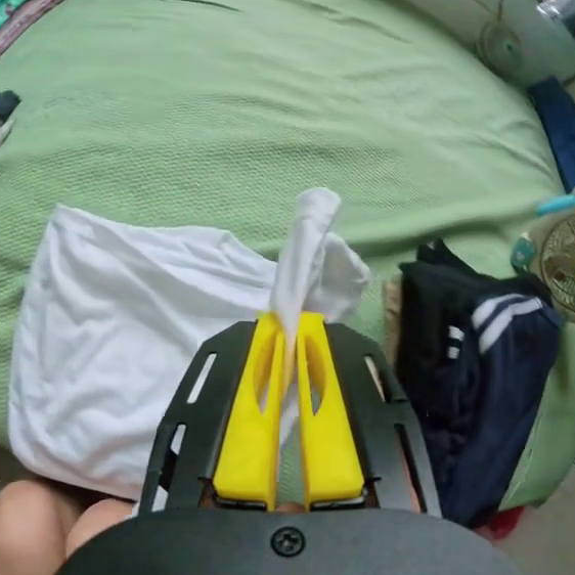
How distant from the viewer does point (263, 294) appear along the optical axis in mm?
331

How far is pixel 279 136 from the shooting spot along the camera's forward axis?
1.330 feet

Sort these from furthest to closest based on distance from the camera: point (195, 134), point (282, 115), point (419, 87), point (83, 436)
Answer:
point (419, 87) → point (282, 115) → point (195, 134) → point (83, 436)

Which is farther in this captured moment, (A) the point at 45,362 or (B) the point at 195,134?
(B) the point at 195,134

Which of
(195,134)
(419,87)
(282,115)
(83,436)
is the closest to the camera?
(83,436)

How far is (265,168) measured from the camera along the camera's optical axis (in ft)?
1.29

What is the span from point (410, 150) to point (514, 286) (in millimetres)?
305

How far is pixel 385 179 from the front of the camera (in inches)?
17.51

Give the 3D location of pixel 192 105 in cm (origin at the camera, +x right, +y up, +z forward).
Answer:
(-14.4, 28.0, 38.3)

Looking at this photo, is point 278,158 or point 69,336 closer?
point 69,336

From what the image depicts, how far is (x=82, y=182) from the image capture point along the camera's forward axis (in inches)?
12.31

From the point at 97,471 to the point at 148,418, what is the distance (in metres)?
0.11

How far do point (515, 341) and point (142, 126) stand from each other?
0.58 metres

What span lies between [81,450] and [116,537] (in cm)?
33.4

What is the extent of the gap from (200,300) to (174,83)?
0.36m

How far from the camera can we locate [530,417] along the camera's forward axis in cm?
29.5

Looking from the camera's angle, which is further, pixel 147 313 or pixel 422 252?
pixel 422 252

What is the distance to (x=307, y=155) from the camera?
16.30 inches

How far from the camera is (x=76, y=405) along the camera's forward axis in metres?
0.26

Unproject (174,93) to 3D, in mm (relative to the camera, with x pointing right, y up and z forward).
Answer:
(-176, 308, 380)

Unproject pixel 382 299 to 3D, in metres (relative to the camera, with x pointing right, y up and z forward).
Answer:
(0.132, -0.014, 0.386)

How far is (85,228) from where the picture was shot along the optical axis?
30.0cm

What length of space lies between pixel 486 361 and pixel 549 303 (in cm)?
21.4
